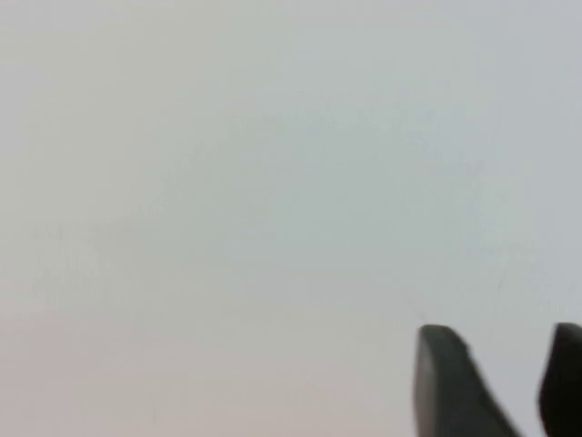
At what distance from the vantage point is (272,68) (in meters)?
0.27

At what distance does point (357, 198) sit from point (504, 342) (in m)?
0.13

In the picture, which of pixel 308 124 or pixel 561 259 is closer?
pixel 308 124

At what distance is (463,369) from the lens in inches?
3.60

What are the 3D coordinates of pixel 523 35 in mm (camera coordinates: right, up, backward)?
(127, 103, -299)

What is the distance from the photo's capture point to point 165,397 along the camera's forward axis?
28.6 cm

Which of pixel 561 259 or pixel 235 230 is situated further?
pixel 561 259

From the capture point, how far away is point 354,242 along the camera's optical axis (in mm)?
301

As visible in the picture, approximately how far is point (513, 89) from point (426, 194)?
0.242ft

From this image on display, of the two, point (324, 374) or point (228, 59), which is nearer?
point (228, 59)

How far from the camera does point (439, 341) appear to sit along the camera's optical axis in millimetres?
104

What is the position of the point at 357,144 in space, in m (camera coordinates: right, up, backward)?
(0.037, 0.043, -0.291)

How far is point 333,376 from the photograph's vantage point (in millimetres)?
317

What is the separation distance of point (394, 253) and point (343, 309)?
42 millimetres

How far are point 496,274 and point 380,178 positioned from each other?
95 mm

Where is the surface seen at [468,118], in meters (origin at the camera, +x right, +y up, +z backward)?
(0.099, 0.059, -0.301)

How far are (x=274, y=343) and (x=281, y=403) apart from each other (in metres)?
0.04

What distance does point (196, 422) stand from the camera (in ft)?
0.95

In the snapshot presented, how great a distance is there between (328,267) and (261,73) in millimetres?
107

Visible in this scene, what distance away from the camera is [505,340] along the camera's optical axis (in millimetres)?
336

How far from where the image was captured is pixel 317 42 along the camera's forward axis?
278mm
